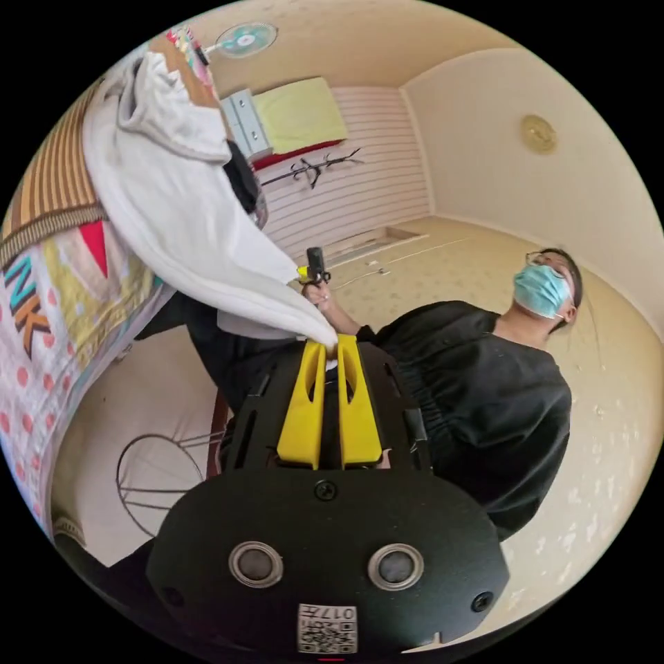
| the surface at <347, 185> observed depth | 2.85 m |
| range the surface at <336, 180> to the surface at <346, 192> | 0.28 m |
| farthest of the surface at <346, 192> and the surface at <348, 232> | the surface at <348, 232> |
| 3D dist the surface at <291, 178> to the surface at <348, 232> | 1.46 m |
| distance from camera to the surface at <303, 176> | 2.60 m |
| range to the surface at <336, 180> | 2.76 m |
